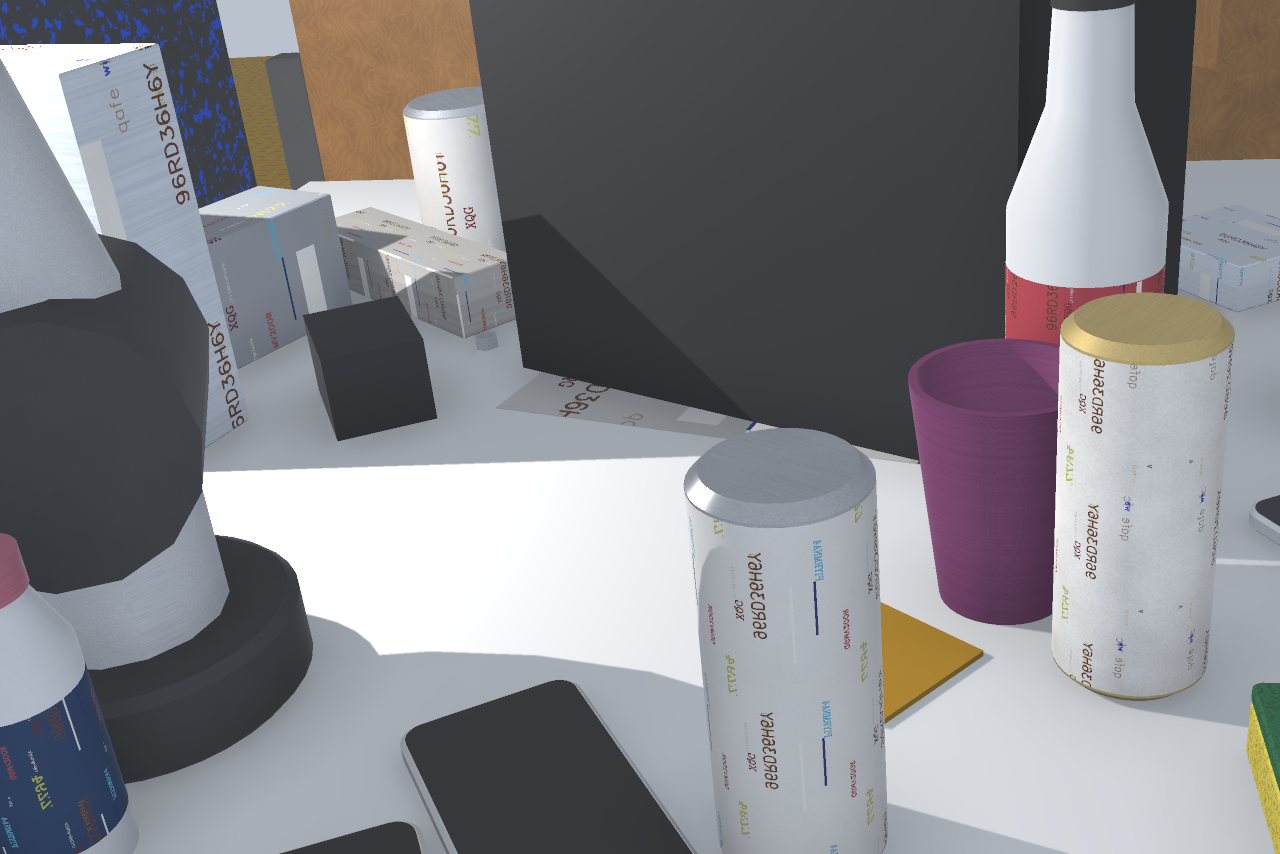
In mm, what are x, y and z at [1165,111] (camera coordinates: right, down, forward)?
(257, -154, 704)

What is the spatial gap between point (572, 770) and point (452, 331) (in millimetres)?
443

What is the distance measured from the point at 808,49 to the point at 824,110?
27 millimetres

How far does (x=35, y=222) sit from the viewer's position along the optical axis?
465 mm

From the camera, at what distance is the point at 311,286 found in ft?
2.964

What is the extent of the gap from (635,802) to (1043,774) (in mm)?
134

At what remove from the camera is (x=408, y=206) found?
1.146 m

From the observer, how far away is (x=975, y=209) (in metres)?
0.602

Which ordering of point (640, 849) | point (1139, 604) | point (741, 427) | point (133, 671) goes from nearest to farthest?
point (640, 849)
point (1139, 604)
point (133, 671)
point (741, 427)

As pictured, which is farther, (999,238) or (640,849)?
(999,238)

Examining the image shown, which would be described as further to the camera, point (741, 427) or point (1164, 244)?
point (741, 427)

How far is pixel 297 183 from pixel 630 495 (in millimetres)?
2573

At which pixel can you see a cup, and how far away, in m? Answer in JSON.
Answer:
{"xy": [990, 474], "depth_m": 0.514}

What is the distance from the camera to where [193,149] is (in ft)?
3.875

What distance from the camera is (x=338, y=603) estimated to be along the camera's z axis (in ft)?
2.007

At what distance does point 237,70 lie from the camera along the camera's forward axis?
5.455 metres

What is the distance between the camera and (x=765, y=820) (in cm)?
42.1

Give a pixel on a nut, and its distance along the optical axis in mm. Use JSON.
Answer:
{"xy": [486, 340], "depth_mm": 850}

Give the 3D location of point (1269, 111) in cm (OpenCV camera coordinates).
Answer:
(46.5, -23.3, 106.4)
